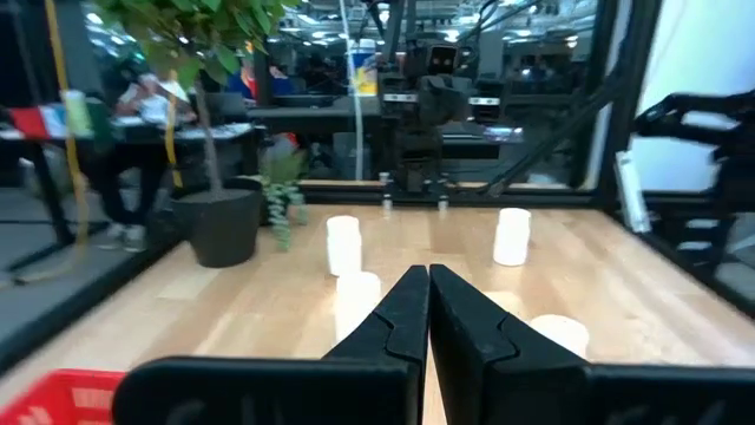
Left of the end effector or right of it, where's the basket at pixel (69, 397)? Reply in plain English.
Left, judging by the image.

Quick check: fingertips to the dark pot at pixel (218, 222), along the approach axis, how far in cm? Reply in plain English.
About 34.2 centimetres, forward only.

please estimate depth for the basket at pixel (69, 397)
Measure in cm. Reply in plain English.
I'd say 25.1 centimetres.

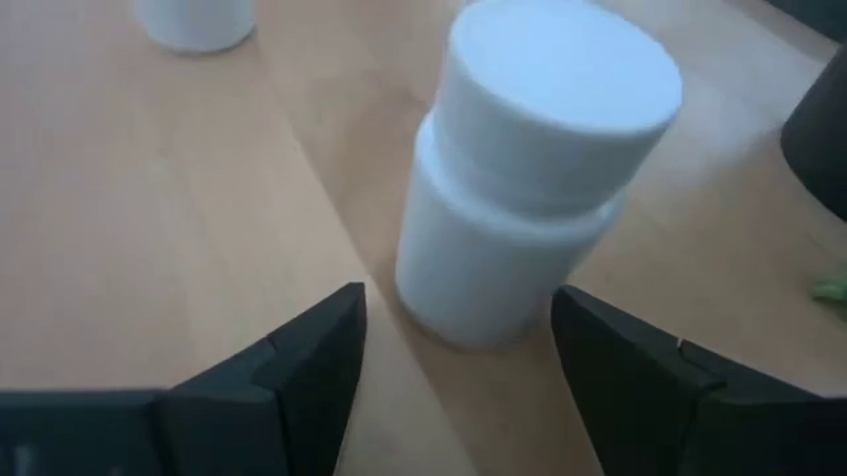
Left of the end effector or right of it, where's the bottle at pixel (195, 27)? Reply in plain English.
Left, judging by the image.

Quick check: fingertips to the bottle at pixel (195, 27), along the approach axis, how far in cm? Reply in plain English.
About 7.8 centimetres, forward only.

